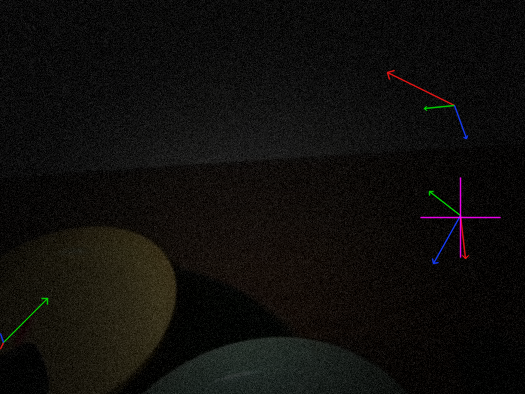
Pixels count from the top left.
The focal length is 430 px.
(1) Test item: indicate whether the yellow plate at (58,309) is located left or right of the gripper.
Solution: Left for the yellow plate at (58,309).
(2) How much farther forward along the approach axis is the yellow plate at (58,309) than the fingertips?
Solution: 21.0 centimeters along the approach axis.
